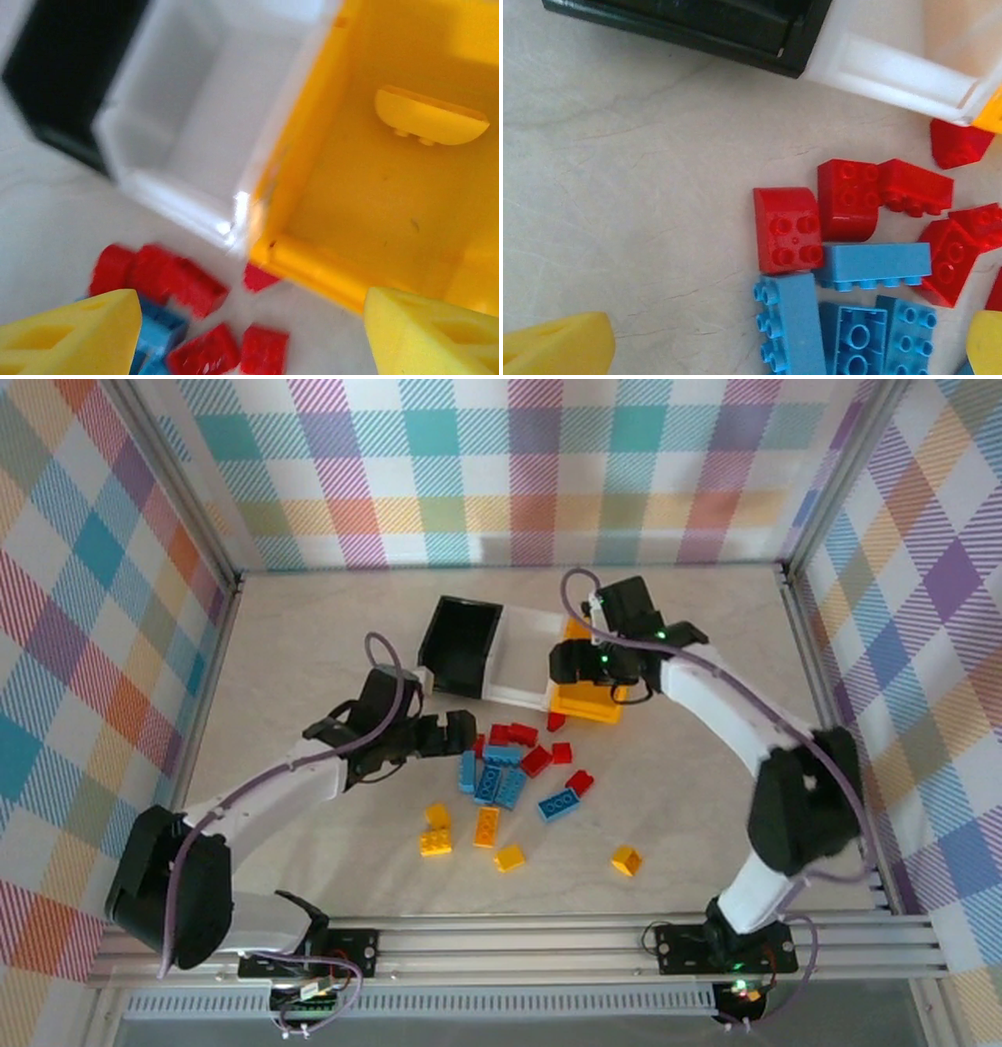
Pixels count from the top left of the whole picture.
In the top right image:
Question: Along the approach vector, what's the offset from the TCP to the blue bricks at pixel x=851, y=348?
[A] 2 cm
[B] 1 cm
[C] 7 cm
[D] 4 cm
Answer: C

Question: Which way, up or down in the wrist camera picture, should the jaws move so they point straight at the blue bricks at pixel x=851, y=348?
[A] down
[B] up
Answer: A

Question: Estimate the left/right move needed to align the gripper with the small red brick at pixel x=958, y=143.
[A] 12 cm left
[B] 12 cm right
Answer: B

Question: Is the rounded red brick at pixel x=784, y=229 still farther away than 17 cm along the line the tool tip is pointing?
[A] Yes
[B] No
Answer: B

